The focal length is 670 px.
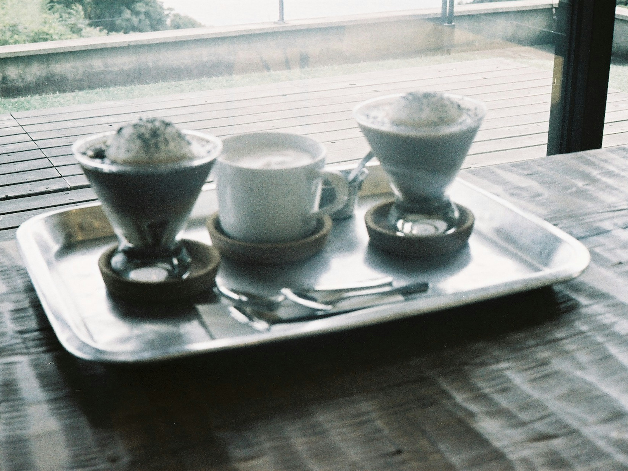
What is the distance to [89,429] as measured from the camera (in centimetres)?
36

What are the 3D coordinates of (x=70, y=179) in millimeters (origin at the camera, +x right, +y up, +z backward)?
(-584, 133, -1596)

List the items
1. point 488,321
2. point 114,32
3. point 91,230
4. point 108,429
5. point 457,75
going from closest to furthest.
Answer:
point 108,429 < point 488,321 < point 91,230 < point 114,32 < point 457,75

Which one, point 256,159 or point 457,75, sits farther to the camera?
point 457,75

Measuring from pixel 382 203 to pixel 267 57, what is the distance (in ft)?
4.11

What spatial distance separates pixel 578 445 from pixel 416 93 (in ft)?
0.95

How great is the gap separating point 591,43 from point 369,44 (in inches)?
23.4

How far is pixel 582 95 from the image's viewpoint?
4.53 feet

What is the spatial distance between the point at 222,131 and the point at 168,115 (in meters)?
0.15

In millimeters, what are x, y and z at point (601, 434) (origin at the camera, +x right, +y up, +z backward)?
(153, -106, -358)

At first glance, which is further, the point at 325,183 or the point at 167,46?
the point at 167,46

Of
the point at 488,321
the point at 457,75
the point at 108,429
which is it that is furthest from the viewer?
the point at 457,75

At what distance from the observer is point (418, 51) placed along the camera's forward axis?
1734 mm

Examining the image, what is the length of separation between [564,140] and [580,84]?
132 millimetres

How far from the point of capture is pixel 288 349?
1.42 ft

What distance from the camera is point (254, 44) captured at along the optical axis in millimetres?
1725

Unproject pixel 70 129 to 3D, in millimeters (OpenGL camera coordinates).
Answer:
(-636, 275, -1735)

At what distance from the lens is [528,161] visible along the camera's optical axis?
0.79 metres

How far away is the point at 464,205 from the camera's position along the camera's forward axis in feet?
2.18

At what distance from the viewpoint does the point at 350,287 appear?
48cm

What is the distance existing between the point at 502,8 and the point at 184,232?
1.16 metres

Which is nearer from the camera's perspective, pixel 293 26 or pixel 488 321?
pixel 488 321

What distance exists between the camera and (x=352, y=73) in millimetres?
1849
